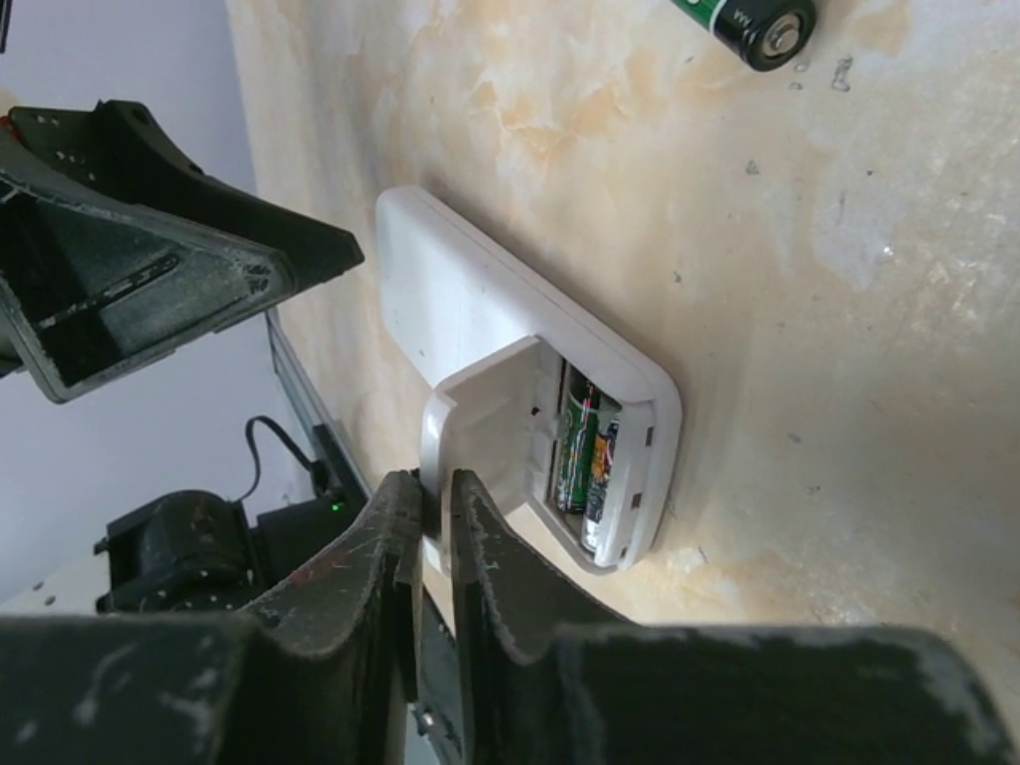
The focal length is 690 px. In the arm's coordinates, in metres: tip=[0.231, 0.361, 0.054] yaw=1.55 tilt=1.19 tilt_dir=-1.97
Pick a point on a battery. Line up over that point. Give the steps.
Battery: pixel (606, 437)
Going straight down, the gripper lands at: (558, 450)
Offset right in the picture ≈ 0.015 m
Offset up in the picture ≈ 0.011 m
Picture right, in the arm's axes = (cos(yaw), sin(yaw)) = (cos(1.55), sin(1.55)) = (0.021, 1.000)
Picture up, in the arm's axes = (-sin(yaw), cos(yaw)) = (-1.000, 0.021)
Move = offset right * picture right + offset up * picture up = 0.015 * (0.021, 1.000) + 0.011 * (-1.000, 0.021) = (-0.011, 0.015) m
Goal = tip + move = (0.231, 0.361) + (-0.011, 0.015) = (0.220, 0.376) m
Distance to move = sqrt((-0.011)^2 + 0.015^2) = 0.019 m
Already lined up (within 0.02 m)? 0.019 < 0.02, so yes
